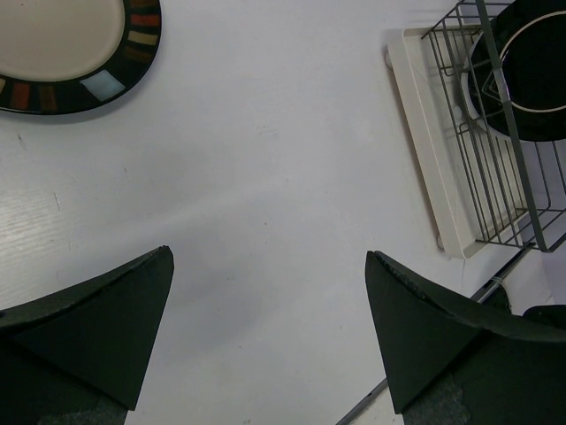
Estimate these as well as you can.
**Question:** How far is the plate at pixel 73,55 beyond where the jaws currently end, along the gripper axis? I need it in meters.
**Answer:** 0.226

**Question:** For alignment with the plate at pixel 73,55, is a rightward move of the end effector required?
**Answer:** nope

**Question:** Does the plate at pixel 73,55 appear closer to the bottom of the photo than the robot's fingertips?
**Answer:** nope

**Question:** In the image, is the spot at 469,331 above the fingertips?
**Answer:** nope

